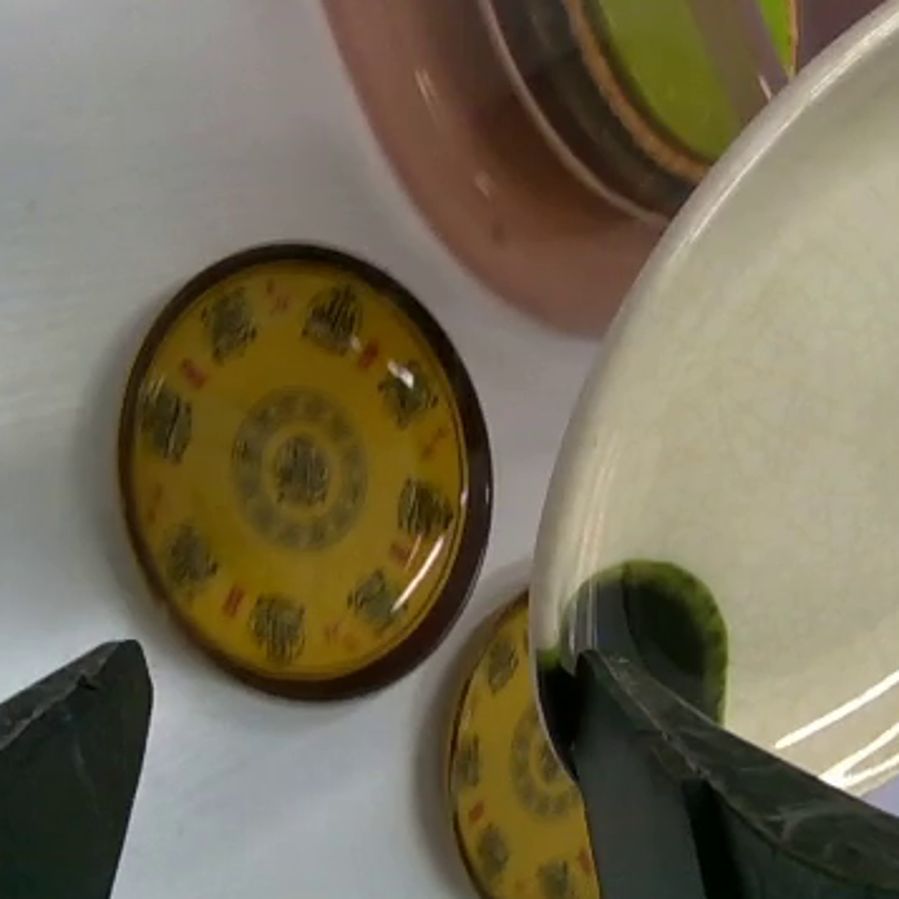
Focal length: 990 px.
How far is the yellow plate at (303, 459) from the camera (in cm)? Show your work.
True size ~ 14.9 cm
Opposite edges: (304, 245), (304, 698)
Apparent size = 698 - 245 = 453 px
Depth = focal length * true size / apparent size = 990 * 14.9 / 453 = 32.6 cm
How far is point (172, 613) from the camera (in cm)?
29.5
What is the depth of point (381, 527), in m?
0.36
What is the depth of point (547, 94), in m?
0.38
